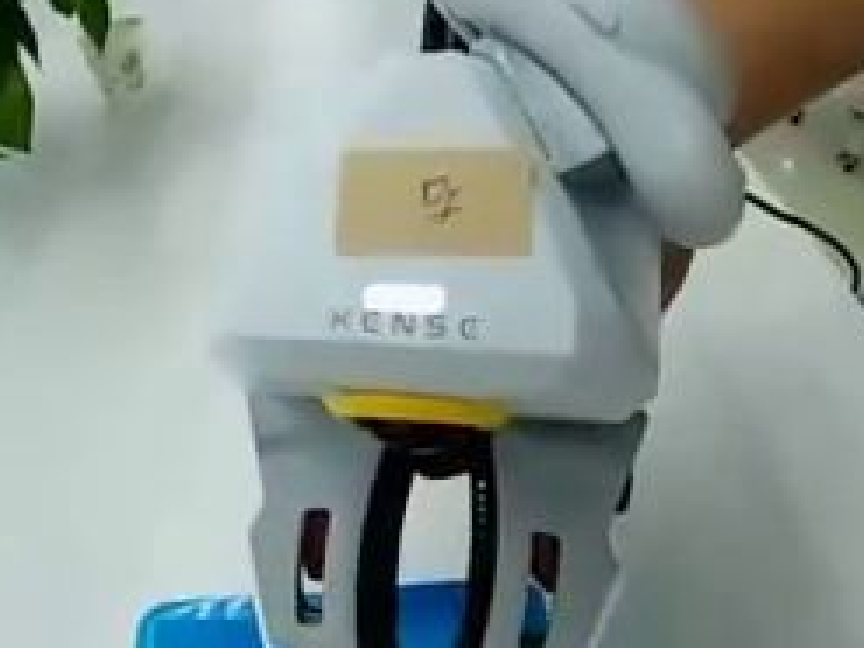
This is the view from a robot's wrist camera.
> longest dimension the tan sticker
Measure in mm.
25 mm
